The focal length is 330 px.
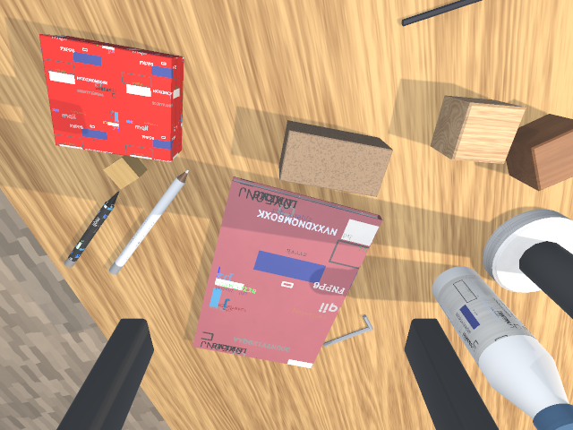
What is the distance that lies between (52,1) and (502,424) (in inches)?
28.08

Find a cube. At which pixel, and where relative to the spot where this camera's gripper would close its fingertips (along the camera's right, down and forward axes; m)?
[476, 129], offset (0.142, -0.107, 0.121)

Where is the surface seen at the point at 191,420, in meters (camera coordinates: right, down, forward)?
(-0.133, 0.287, 0.458)

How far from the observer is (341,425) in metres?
0.47

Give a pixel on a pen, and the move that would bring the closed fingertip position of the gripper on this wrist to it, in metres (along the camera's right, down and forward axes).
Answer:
[149,222], offset (-0.126, -0.037, 0.186)

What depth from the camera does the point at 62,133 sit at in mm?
241

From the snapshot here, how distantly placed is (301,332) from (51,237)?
0.903ft

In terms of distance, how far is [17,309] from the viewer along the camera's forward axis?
1389 mm

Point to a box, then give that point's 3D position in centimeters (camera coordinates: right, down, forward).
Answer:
(333,159), at (3.6, -4.3, 25.0)

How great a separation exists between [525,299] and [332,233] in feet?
0.81

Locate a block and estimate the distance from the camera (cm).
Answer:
[125, 170], 27.0 cm

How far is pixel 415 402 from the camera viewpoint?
45.3 centimetres

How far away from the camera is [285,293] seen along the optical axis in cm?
34.5

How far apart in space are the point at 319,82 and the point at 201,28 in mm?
97

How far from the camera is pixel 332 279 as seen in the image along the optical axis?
1.110 feet

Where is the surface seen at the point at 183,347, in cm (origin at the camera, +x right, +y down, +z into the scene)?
(-12.4, 15.8, 39.2)

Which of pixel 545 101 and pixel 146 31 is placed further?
pixel 545 101

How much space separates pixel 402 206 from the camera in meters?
0.32

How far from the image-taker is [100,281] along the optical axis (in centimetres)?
34.5

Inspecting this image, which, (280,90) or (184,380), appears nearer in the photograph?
(280,90)

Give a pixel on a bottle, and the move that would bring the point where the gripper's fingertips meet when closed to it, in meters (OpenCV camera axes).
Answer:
(504, 348), offset (0.176, 0.062, 0.141)

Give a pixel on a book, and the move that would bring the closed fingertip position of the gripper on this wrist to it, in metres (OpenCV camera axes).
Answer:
(280, 273), offset (-0.004, 0.016, 0.214)

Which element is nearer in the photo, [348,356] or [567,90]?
[567,90]
